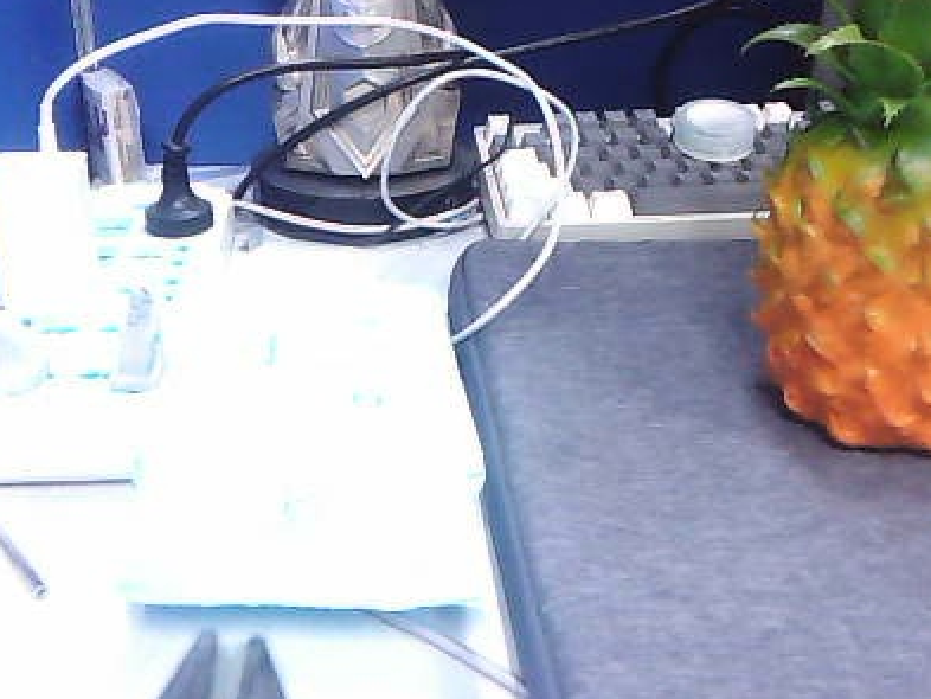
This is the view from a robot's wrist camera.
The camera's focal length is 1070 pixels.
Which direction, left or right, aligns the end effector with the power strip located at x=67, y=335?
left
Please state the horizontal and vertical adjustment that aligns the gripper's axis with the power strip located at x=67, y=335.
left 11.1 cm / down 19.2 cm
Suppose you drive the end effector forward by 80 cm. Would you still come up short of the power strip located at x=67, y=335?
no
